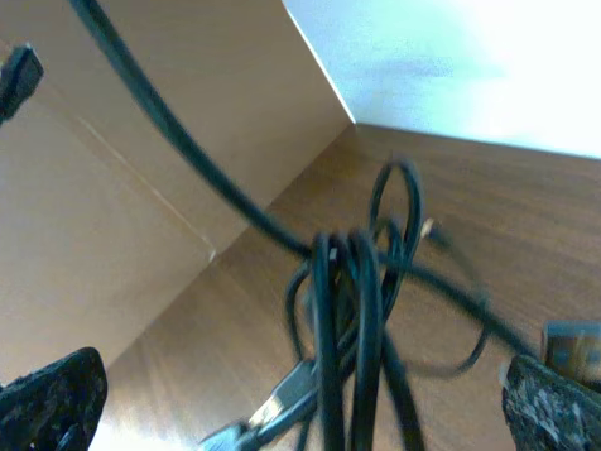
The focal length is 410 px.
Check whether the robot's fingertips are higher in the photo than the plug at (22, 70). No.
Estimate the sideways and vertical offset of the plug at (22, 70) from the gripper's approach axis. Left: 12.9cm, then up: 5.8cm.
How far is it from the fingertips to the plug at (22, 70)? 18.7cm.
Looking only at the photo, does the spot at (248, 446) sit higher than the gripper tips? No.
